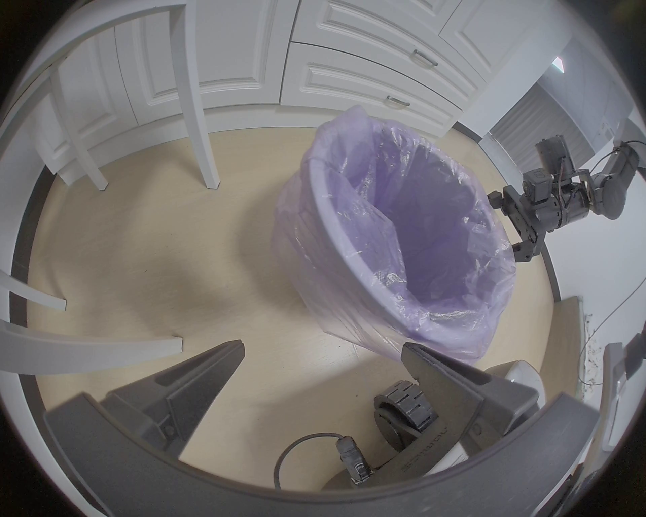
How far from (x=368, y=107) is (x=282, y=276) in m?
0.606

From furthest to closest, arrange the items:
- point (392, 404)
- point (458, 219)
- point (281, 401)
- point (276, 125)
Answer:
point (276, 125)
point (281, 401)
point (392, 404)
point (458, 219)

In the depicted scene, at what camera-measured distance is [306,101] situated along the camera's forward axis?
39.6 cm

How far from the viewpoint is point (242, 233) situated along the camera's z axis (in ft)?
1.054

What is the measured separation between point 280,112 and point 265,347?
605mm

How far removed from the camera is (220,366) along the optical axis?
0.220ft

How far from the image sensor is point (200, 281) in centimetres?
26.9

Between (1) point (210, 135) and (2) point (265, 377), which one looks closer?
(2) point (265, 377)

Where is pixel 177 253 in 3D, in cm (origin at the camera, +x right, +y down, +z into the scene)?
(-27.5, -1.1, 27.2)

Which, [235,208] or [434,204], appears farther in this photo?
[235,208]

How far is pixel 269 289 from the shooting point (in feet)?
0.979

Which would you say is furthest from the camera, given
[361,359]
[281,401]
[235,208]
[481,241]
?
[235,208]

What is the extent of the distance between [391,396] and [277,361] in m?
0.191

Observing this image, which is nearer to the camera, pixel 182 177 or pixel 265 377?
pixel 265 377

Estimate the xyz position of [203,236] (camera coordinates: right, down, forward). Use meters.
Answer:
(-0.231, -0.043, 0.297)

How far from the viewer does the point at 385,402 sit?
225 mm

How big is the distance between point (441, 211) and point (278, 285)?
0.280 metres

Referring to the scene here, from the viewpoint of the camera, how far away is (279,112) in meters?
0.416

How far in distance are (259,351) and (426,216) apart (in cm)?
32.3

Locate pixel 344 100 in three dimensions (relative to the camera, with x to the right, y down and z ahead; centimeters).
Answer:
(6.9, -49.0, 41.9)

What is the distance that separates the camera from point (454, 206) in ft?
0.599

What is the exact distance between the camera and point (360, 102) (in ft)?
1.433

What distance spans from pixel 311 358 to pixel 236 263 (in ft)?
0.703
